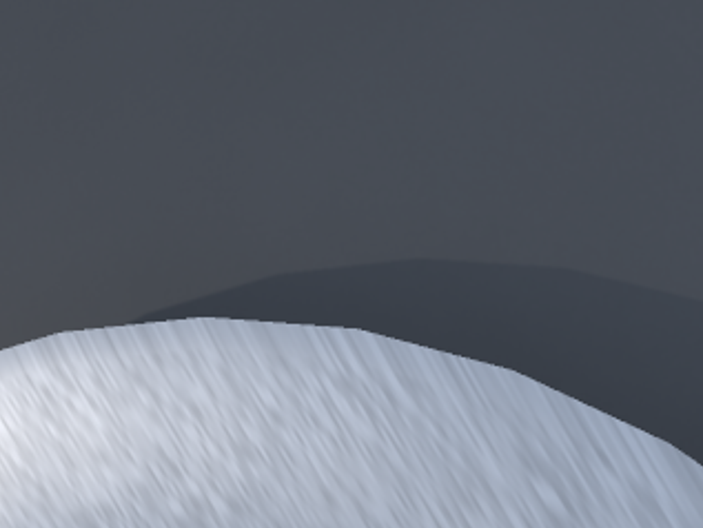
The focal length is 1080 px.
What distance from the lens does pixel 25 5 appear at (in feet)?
0.455

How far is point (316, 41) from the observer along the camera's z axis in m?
0.127

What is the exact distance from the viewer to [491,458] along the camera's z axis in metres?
0.101

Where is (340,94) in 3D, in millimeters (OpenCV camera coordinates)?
(-1, -19, 125)

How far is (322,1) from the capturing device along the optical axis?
127mm

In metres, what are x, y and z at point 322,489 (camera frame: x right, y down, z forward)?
(-0.003, 0.022, 0.107)

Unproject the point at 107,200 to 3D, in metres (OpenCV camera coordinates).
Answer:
(-0.029, -0.007, 0.132)

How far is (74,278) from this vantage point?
132 mm

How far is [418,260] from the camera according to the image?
0.393ft

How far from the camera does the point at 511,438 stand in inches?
3.95

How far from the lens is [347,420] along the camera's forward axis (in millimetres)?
106

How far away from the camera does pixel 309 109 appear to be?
0.126 metres
